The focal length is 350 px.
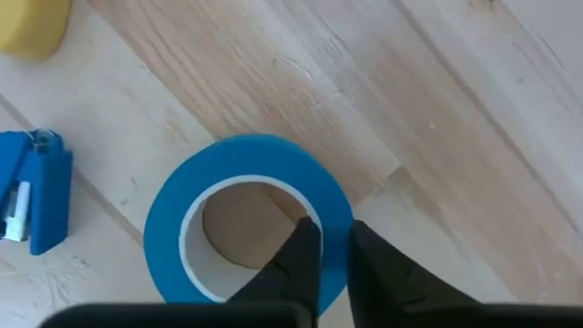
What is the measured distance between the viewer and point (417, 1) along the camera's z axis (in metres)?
0.120

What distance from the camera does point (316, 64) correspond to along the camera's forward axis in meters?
0.123

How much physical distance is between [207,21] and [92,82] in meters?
0.045

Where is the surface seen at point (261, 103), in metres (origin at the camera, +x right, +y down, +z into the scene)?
(-0.010, -0.021, 0.124)

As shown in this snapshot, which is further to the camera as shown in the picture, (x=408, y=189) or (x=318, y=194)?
(x=408, y=189)

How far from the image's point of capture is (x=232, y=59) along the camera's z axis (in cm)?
12.3

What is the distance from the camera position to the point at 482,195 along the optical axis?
12.8 centimetres

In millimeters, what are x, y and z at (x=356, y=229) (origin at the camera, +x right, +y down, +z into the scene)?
(18, 18, 94)

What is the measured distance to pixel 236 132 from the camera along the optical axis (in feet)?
0.412

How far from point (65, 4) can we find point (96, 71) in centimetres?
2.2

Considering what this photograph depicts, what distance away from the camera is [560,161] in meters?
0.126

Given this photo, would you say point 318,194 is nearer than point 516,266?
Yes

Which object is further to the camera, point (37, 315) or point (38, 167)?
point (37, 315)

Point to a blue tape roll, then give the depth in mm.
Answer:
[238, 165], 104 mm

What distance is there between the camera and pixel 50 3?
0.363ft

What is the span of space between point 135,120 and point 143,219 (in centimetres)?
3.6

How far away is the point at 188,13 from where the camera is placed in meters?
0.121

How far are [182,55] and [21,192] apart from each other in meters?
0.068
